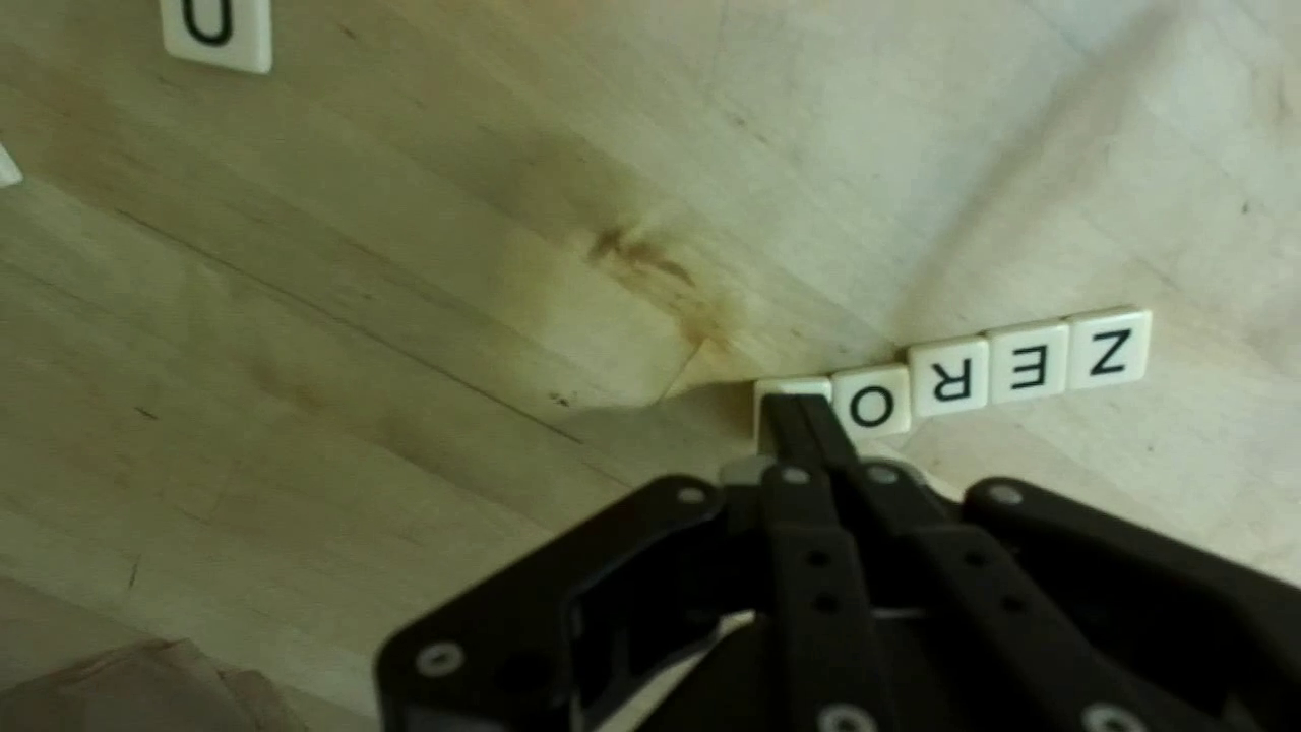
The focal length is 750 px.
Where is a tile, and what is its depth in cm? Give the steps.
Pixel: (219, 47)
Edge pixels: (164, 37), (271, 37)
Size in the image = 271 - 164 = 107 px
Actual size ≈ 2.0 cm
Distance from the camera = focal length × actual size / size in the image = 750 × 2.0 / 107 = 14.0 cm
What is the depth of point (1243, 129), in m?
0.159
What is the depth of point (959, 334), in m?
0.179
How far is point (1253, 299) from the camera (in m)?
0.177
